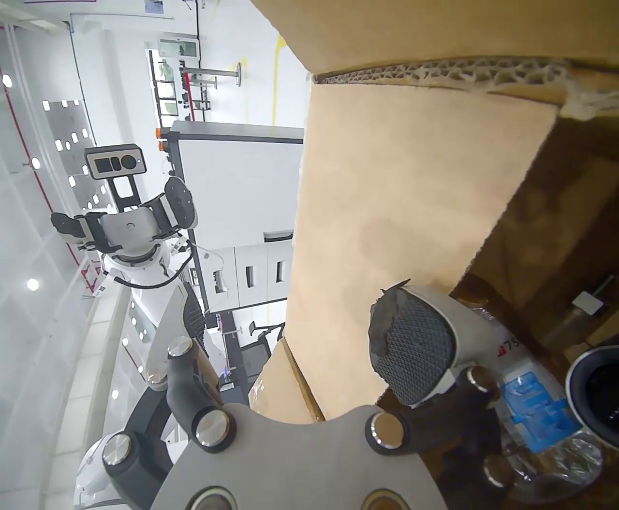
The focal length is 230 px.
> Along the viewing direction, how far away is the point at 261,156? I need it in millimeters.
747
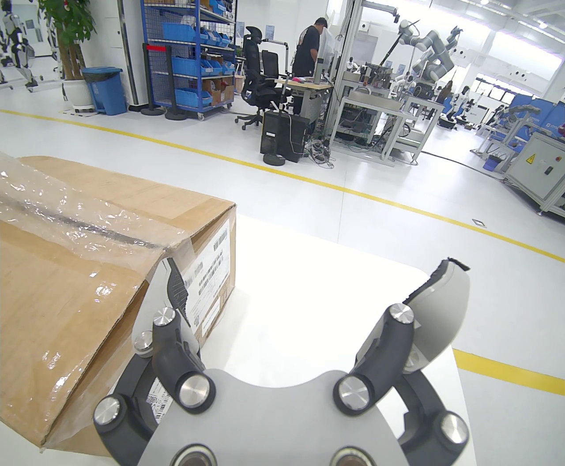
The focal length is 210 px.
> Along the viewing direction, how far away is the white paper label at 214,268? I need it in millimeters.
239
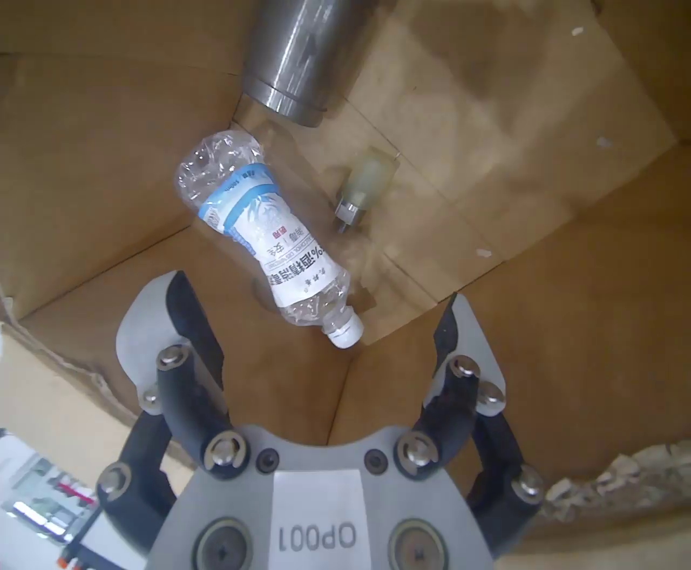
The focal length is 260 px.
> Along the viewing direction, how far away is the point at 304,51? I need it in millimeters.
119
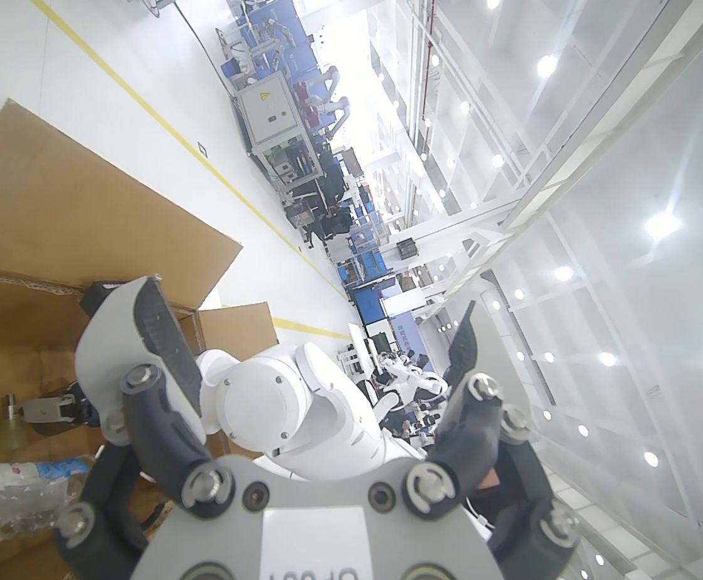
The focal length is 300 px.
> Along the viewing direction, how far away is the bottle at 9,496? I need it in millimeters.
223
